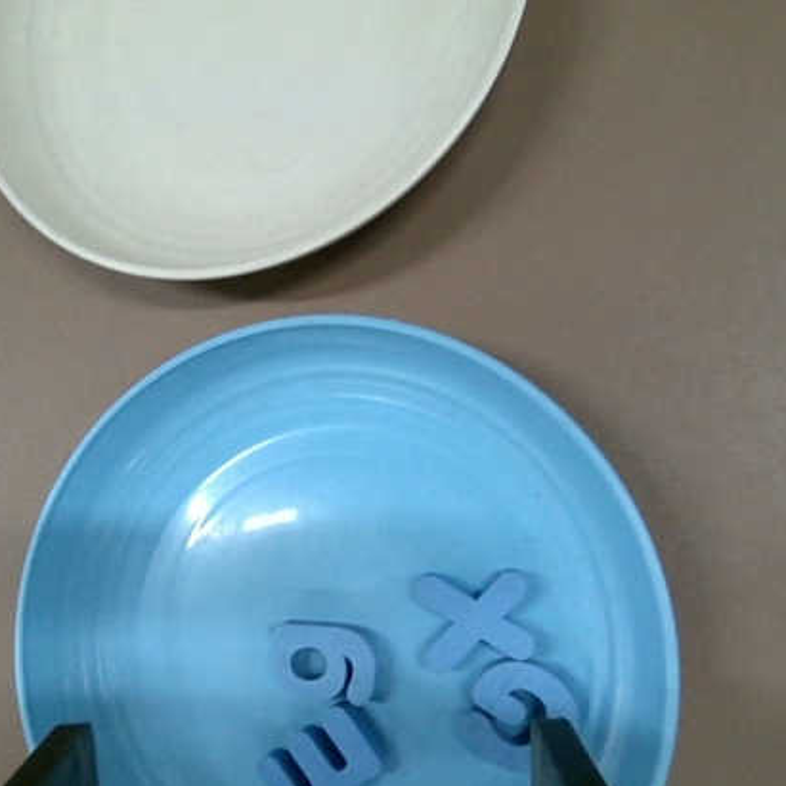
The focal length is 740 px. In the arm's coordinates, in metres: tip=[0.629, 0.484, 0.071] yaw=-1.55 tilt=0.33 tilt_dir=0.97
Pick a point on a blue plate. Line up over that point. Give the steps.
Blue plate: pixel (306, 467)
Going straight down, the gripper lands at: (380, 675)
Offset right in the picture ≈ -0.026 m
Offset up in the picture ≈ 0.064 m
Picture right, in the arm's axes = (cos(yaw), sin(yaw)) = (cos(-1.55), sin(-1.55)) = (0.021, -1.000)
Picture up, in the arm's axes = (-sin(yaw), cos(yaw)) = (1.000, 0.021)
Move = offset right × picture right + offset up × picture up = -0.026 × (0.021, -1.000) + 0.064 × (1.000, 0.021) = (0.063, 0.027) m
Target = tip + move = (0.629, 0.484) + (0.063, 0.027) = (0.692, 0.511) m
Length of the move = √(0.063² + 0.027²) = 0.069 m
Lined up before the move (within 0.02 m)? 0.069 ≥ 0.02, so no
